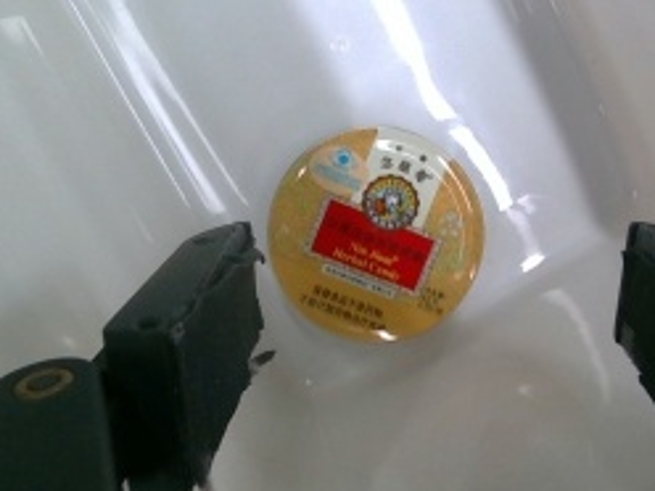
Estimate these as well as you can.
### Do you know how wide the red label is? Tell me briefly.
The red label is roughly 15 mm across.

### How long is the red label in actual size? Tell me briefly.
Taking its longest dimension, the red label measures about 37 mm.

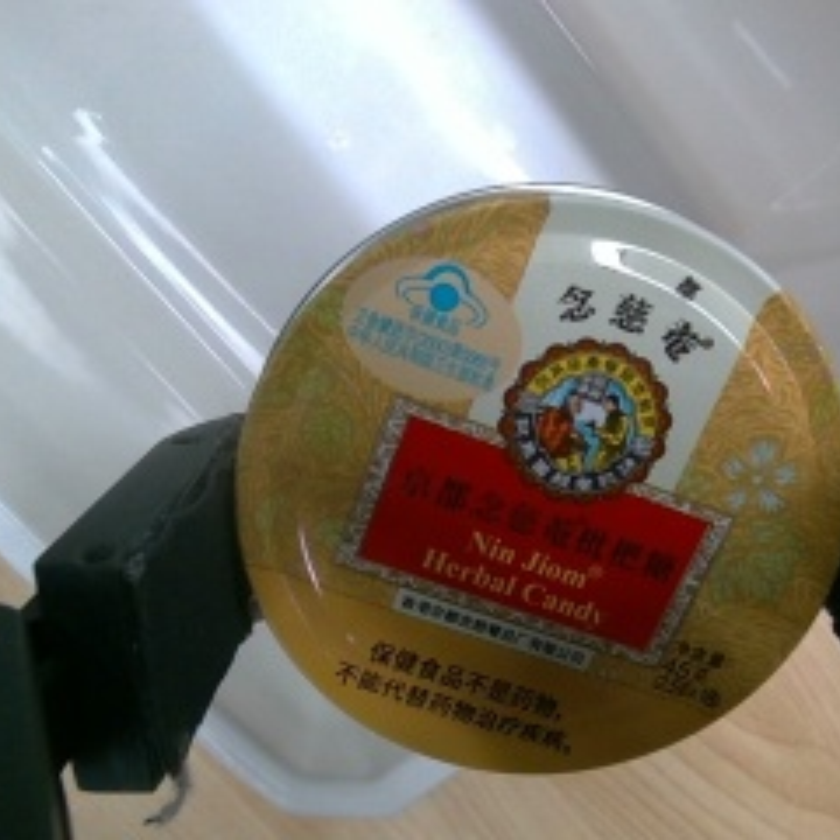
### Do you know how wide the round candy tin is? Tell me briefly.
The round candy tin is roughly 61 mm across.

